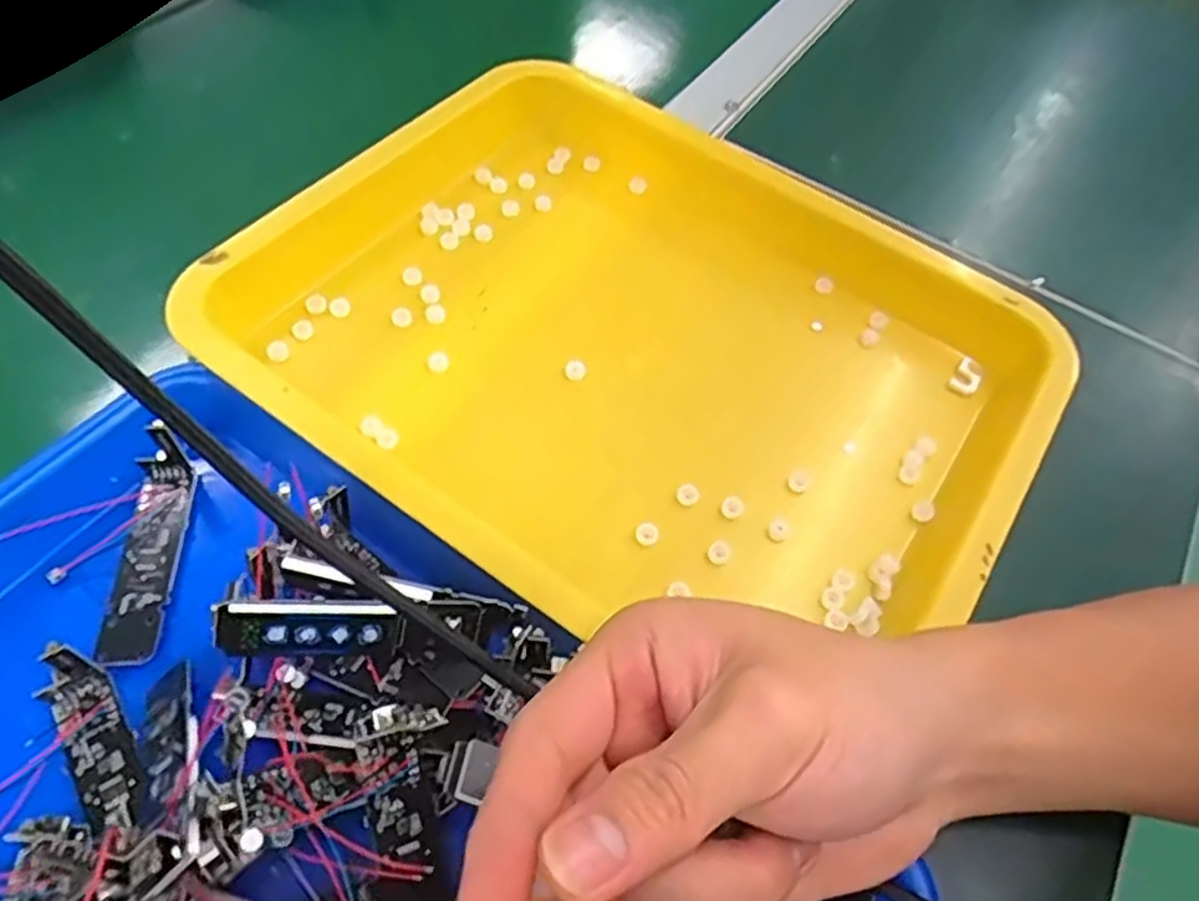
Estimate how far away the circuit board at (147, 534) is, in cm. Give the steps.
Edges: (174, 434), (122, 667)
True span ≈ 8.2 cm
Span in the image = √((174 − 122)² + (667 − 434)²) = 239 px
Focal length ≈ 800 px
Depth = focal length × true span ÷ span in the image = 800 × 8.2 ÷ 239 = 27.4 cm
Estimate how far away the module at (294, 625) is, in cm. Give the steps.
Edges: (213, 628), (399, 628)
True span ≈ 5.7 cm
Span in the image = 399 − 213 = 186 px
Depth = focal length × true span ÷ span in the image = 800 × 5.7 ÷ 186 = 24.5 cm
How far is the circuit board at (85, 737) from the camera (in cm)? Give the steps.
Edges: (54, 643), (131, 827)
True span ≈ 6.3 cm
Span in the image = √((131 − 54)² + (827 − 643)²) = 199 px
Depth = focal length × true span ÷ span in the image = 800 × 6.3 ÷ 199 = 25.3 cm
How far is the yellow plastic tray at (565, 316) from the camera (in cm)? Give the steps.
Edges: (233, 235), (967, 619)
True span ≈ 37.2 cm
Span in the image = √((967 − 233)² + (619 − 235)²) = 828 px
Depth = focal length × true span ÷ span in the image = 800 × 37.2 ÷ 828 = 35.9 cm
